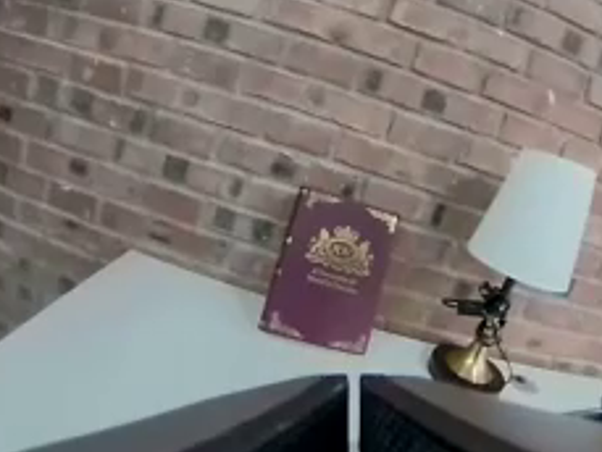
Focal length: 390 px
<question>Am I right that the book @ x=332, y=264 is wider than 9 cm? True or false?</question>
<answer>True</answer>
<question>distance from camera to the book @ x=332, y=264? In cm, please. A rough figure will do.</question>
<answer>57 cm</answer>
